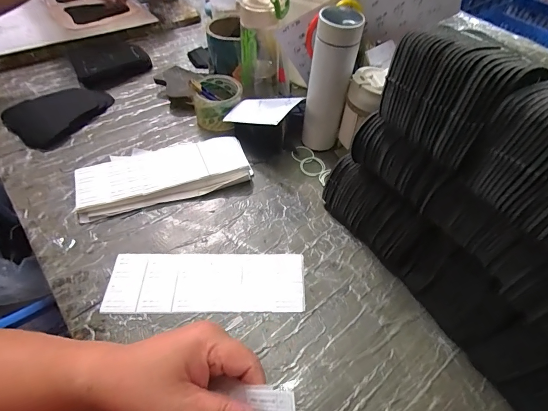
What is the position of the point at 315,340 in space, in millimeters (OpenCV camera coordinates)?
(52, 166, 415)

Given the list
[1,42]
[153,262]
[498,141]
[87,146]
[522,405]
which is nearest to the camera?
[498,141]

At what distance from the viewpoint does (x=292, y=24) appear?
21.97 inches

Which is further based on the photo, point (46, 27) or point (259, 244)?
point (46, 27)

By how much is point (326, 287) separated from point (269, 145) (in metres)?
0.28

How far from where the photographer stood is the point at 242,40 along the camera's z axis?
2.055 ft

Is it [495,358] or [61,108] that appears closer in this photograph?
[495,358]

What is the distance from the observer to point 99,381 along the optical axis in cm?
24.3

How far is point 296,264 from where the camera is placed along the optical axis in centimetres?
47.9

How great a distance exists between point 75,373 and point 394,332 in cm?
34.4

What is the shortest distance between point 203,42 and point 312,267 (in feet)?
2.09

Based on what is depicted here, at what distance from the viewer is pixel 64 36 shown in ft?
2.61

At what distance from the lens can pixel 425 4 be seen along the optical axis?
575 millimetres

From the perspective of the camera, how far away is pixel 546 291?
11.27 inches

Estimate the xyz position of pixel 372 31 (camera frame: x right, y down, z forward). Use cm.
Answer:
(18.3, -32.3, 61.7)

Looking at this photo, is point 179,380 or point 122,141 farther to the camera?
point 122,141

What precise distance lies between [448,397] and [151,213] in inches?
18.15

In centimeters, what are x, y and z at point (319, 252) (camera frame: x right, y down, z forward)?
(6.7, 6.9, 49.2)

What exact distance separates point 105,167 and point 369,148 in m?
0.41

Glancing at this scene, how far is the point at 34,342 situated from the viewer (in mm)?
301

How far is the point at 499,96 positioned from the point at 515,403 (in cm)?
33.7

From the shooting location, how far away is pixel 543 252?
27.5cm

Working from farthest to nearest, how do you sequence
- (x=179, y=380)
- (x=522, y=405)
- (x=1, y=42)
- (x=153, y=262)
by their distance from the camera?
(x=1, y=42), (x=153, y=262), (x=522, y=405), (x=179, y=380)
